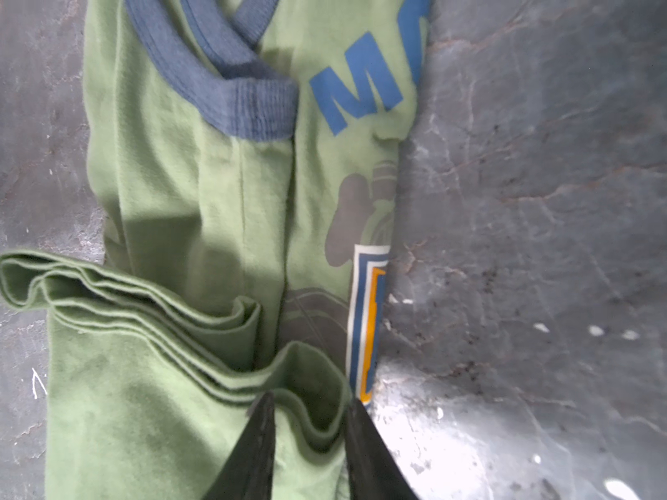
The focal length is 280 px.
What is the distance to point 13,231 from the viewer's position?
0.708 feet

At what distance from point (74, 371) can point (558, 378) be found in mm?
209

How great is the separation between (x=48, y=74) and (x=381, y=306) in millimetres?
273

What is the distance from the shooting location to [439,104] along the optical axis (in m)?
0.10

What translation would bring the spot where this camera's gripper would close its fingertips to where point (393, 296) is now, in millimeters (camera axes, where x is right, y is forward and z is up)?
(32, 18, 33)

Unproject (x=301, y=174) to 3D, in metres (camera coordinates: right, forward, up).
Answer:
(-0.013, 0.109, 0.028)

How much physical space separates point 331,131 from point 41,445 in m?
0.34

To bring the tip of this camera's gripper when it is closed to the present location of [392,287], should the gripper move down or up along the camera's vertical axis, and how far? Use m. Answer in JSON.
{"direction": "up", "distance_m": 0.037}

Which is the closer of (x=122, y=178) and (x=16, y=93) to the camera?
(x=122, y=178)

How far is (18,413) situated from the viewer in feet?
0.76

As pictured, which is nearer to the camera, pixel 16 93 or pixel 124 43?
pixel 124 43

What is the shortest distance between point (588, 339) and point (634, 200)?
0.132 ft

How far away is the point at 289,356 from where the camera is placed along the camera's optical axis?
0.373 ft

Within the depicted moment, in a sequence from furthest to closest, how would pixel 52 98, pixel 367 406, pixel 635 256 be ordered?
1. pixel 52 98
2. pixel 367 406
3. pixel 635 256

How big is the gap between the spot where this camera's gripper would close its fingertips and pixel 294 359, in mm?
24

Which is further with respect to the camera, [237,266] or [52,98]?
[52,98]

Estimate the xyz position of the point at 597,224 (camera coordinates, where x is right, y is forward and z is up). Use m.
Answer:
(0.079, 0.091, 0.007)

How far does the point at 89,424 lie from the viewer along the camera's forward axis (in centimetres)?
13.0

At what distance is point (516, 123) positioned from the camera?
0.314 feet

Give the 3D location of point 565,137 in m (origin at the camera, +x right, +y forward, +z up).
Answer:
(0.071, 0.092, 0.032)

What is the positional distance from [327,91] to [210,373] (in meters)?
0.11

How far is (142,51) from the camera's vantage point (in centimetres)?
11.7

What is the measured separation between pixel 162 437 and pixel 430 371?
0.398 ft

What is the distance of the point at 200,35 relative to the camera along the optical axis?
0.374 ft

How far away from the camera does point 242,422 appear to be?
0.371 ft

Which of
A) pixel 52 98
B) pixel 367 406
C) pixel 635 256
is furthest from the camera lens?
pixel 52 98

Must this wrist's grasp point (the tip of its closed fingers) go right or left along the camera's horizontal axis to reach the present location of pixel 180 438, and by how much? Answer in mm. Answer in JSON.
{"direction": "left", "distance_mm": 62}
